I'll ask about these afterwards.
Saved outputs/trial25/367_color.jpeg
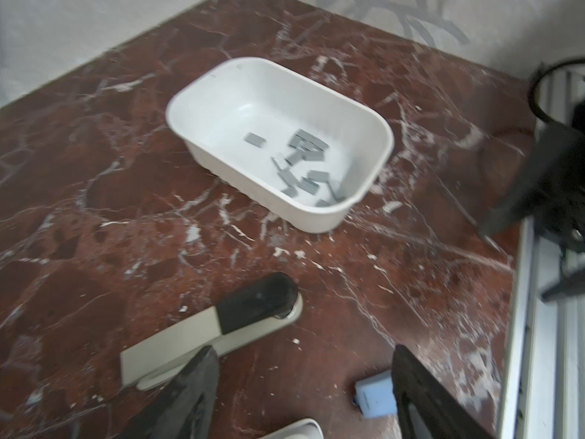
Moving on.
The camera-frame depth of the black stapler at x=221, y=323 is 195 mm.
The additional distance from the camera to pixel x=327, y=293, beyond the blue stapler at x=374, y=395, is 63 mm.
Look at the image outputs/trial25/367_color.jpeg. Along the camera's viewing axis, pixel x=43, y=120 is 374 mm out.
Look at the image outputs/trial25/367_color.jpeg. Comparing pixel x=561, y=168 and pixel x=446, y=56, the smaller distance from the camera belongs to pixel x=561, y=168.
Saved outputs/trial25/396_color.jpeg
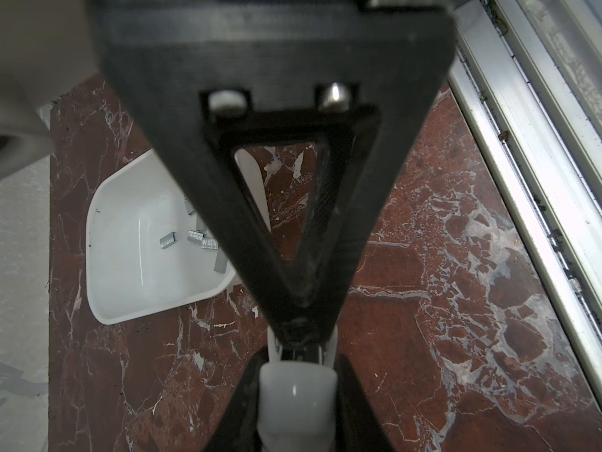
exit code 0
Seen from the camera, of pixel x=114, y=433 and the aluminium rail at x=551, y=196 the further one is pixel x=114, y=433.
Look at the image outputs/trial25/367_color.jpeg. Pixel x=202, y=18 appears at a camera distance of 529 mm.
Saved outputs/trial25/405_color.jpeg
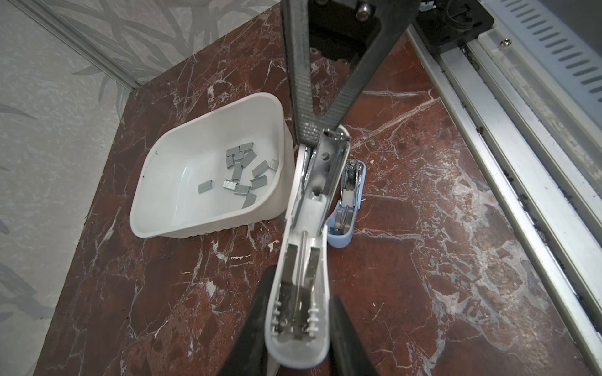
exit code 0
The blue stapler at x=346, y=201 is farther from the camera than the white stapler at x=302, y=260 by 137 mm.
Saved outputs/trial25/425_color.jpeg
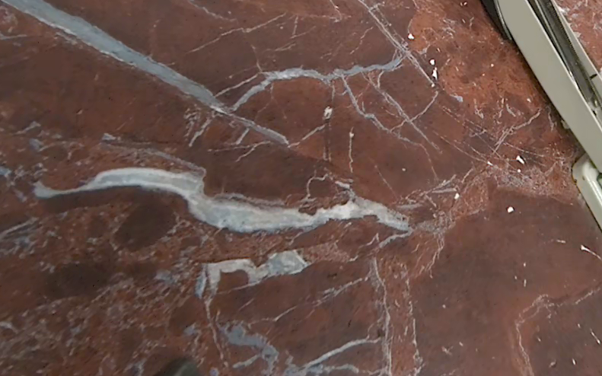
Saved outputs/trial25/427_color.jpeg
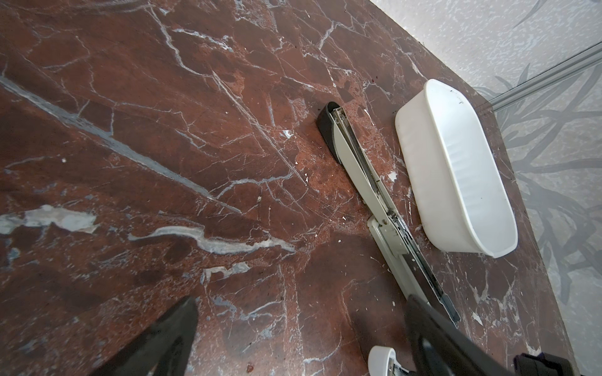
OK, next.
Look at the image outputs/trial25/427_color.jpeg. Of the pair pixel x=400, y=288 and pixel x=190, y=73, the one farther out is pixel x=400, y=288.
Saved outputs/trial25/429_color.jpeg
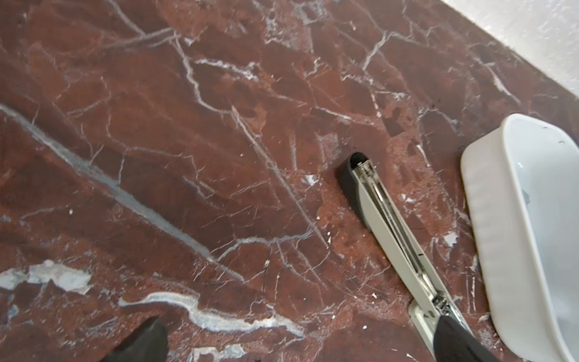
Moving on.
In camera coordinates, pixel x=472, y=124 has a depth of 381 mm.
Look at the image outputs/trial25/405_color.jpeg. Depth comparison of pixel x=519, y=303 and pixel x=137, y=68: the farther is pixel x=137, y=68.
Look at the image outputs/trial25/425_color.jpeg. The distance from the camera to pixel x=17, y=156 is 187 mm.
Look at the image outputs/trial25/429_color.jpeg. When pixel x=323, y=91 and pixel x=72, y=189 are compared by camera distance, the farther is pixel x=323, y=91.
